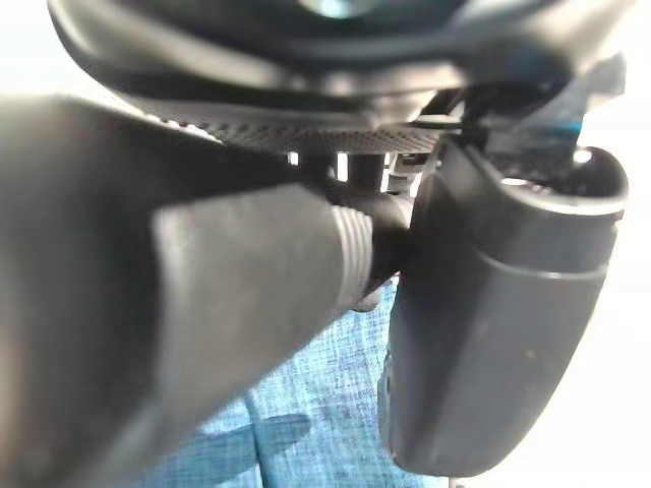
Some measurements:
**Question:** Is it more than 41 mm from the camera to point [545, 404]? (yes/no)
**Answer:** yes

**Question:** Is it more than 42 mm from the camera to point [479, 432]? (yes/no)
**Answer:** yes

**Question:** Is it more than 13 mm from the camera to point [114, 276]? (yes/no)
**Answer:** yes

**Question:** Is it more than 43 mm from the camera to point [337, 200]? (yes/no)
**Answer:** yes

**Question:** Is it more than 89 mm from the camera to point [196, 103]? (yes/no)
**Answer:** no

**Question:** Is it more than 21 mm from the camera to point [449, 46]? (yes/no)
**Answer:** yes

